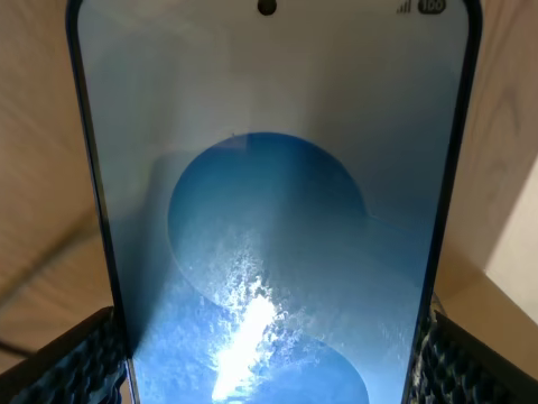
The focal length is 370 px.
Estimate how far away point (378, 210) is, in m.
0.08
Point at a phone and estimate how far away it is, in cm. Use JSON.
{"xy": [274, 108], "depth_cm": 7.0}
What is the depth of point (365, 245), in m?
0.08
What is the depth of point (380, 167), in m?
0.07
